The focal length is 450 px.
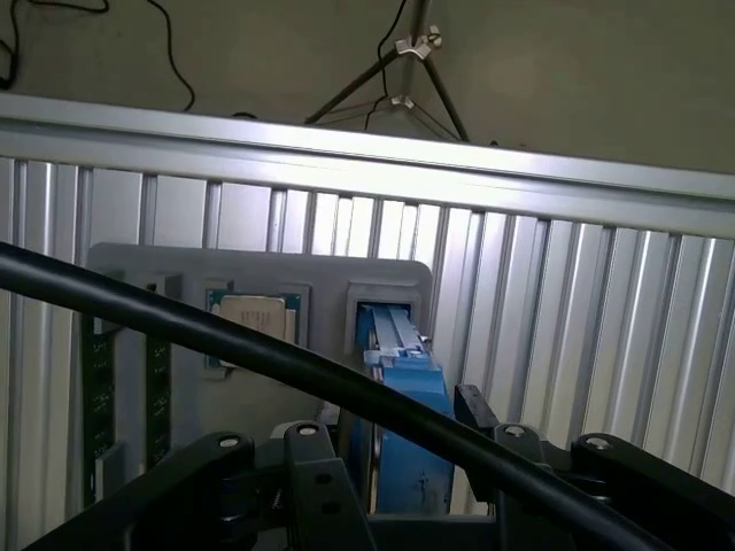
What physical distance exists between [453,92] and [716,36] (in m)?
0.66

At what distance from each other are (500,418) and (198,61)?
1.11 meters

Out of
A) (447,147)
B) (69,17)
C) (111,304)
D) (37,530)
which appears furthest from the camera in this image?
(69,17)

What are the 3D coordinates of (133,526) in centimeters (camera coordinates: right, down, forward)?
(-3.7, 3.9, 7.1)

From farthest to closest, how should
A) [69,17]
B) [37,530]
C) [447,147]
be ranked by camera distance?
[69,17] > [37,530] > [447,147]

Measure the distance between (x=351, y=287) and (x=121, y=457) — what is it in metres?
0.18

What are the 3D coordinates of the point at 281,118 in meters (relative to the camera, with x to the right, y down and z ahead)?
(-0.204, -0.387, 1.078)

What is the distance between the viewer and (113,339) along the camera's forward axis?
269 millimetres

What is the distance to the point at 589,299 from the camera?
0.894 feet

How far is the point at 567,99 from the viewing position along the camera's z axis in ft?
3.56

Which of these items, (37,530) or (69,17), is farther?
(69,17)

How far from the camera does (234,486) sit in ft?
0.31

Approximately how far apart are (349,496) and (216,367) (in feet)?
0.67

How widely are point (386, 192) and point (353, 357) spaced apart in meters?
0.10

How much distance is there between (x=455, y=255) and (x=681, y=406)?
171 millimetres

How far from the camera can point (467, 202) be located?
0.27m

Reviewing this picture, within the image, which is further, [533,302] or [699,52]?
[699,52]

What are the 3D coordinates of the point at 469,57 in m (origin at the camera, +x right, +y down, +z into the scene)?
(0.245, -0.534, 1.077)

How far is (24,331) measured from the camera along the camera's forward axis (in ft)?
0.91

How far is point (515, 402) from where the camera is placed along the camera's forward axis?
0.28m

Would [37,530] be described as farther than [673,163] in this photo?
No

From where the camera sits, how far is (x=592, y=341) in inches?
10.85

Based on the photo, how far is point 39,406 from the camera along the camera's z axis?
282 millimetres
